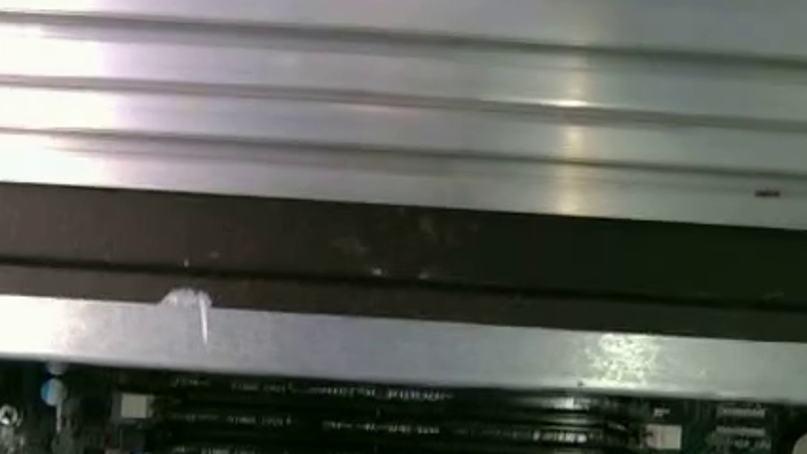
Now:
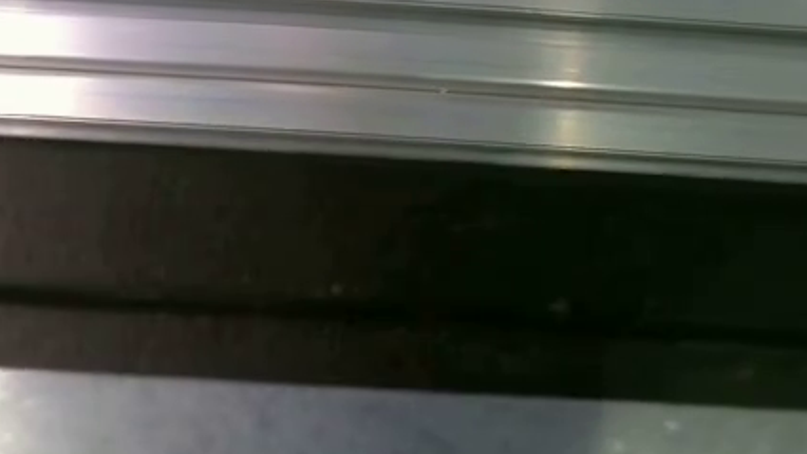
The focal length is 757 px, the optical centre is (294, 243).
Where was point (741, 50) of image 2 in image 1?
out of view
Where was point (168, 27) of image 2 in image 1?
[325, 59]
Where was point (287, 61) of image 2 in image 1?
[426, 89]
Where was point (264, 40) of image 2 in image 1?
[407, 71]
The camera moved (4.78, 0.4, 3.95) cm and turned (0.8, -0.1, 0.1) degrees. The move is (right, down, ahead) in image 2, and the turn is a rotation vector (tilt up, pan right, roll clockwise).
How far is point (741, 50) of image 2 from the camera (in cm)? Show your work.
Match in image 1: out of view, so can't triangulate
Depth: about 22.3 cm
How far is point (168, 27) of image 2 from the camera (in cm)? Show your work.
Match in image 1: (325, 59)
Lens distortion: small
Without the rotation = (325, 59) rotated by (-0.8, 0.1, -0.1) degrees = (326, 70)
Parallax in x = 326 - 168 = 158 px
Pixels from centre = 326 - 294 = 32 px
Depth = (focal length * move right - pixels from centre * move ahead) / parallax = (757 * 4.78 - 32 * 3.95) / 158 = (3618.46 - 126.4) / 158 = 3492.06 / 158 = 22.1 cm
